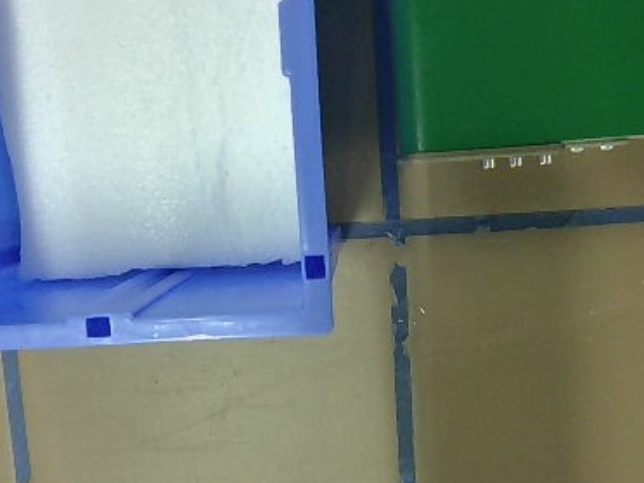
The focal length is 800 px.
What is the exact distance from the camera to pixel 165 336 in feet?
1.128

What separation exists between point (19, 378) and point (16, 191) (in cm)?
12.6

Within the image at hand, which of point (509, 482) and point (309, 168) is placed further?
point (509, 482)

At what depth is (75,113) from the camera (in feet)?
1.430

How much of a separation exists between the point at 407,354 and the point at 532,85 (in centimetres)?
17.8

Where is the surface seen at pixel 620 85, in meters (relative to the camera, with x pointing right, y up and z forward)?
(0.145, 0.075, 0.386)

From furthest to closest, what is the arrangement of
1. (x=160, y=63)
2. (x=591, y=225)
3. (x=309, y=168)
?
1. (x=591, y=225)
2. (x=160, y=63)
3. (x=309, y=168)

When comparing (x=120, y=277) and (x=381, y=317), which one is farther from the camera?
(x=381, y=317)

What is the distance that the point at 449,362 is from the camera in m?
0.480

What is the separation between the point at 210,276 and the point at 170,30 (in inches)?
5.15

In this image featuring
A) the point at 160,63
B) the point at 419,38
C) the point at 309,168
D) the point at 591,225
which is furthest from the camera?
the point at 591,225

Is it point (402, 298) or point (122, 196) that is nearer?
point (122, 196)

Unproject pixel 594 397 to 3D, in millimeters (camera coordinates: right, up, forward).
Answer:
(166, -95, 477)

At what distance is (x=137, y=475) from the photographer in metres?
0.500

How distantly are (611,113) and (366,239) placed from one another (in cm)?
15.7

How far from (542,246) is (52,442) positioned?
0.323 metres

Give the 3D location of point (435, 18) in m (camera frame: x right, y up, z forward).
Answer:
(0.055, 0.107, 0.388)

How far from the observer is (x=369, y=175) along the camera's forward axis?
470 millimetres

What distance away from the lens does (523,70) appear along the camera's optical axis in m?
0.388

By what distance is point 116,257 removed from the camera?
0.442 metres

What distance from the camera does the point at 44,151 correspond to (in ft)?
1.439

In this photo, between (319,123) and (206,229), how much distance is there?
0.126m

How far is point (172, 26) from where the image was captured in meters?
0.429
